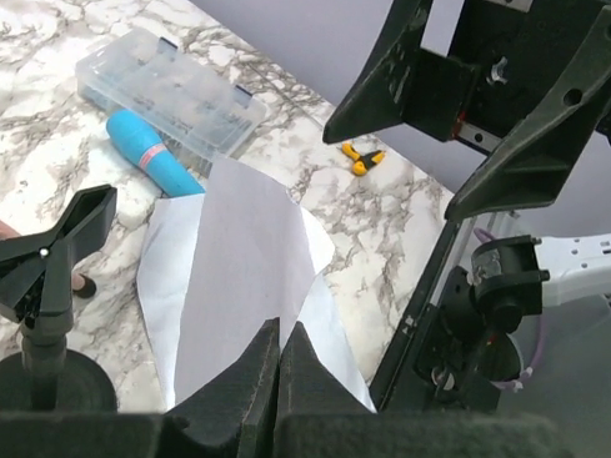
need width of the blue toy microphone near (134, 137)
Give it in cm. ~3.6cm
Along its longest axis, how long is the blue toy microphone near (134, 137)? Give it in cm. ~12.9cm
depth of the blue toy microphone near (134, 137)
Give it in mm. ~545mm
